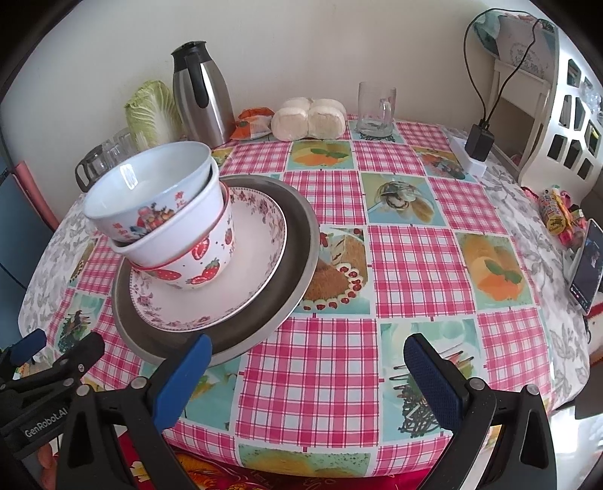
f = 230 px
The image puts the grey metal plate at (x=297, y=241) at a depth of 20.0 centimetres.
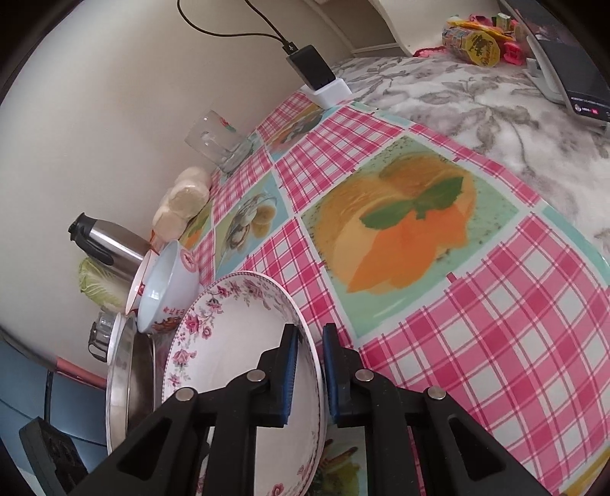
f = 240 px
The image puts the surface at (x=215, y=207) at a depth of 34.6 centimetres.
